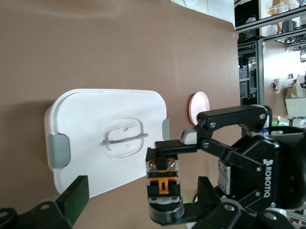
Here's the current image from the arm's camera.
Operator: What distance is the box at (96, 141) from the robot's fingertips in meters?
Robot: 0.27
